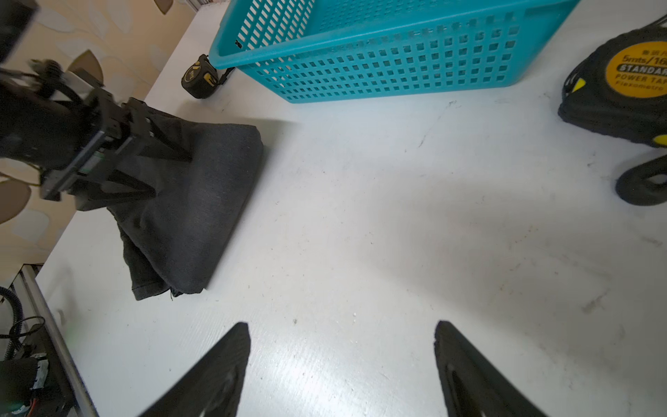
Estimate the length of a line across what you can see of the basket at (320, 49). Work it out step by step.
Actual size ~ 30.4 cm
Edges: (210, 51), (539, 51)
Size in the image = 539 - 210 = 329 px
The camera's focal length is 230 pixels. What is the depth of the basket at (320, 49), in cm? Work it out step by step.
Depth = focal length * actual size / size in the image = 230 * 30.4 / 329 = 21.3 cm
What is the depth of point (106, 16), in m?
0.50
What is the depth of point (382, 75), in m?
0.23
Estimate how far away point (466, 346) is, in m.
0.08
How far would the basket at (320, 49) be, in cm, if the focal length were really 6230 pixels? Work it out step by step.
Depth = focal length * actual size / size in the image = 6230 * 30.4 / 329 = 575.7 cm
